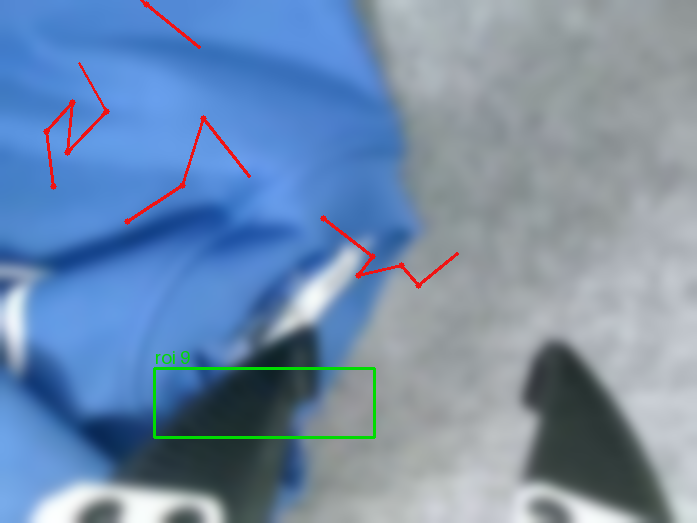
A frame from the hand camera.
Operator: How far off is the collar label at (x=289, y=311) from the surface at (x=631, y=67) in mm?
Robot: 108 mm
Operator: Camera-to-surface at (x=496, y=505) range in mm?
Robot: 184 mm
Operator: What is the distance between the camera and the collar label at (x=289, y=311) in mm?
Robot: 132 mm
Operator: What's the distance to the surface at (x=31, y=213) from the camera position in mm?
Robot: 128 mm
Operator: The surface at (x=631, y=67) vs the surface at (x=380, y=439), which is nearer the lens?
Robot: the surface at (x=631, y=67)
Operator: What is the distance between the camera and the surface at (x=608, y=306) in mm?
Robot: 151 mm
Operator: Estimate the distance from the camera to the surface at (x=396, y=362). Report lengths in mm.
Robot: 157 mm
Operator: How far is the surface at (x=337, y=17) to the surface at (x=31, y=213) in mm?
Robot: 92 mm
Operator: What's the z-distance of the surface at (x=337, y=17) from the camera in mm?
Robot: 114 mm
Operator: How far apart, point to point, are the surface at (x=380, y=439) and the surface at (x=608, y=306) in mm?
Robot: 86 mm
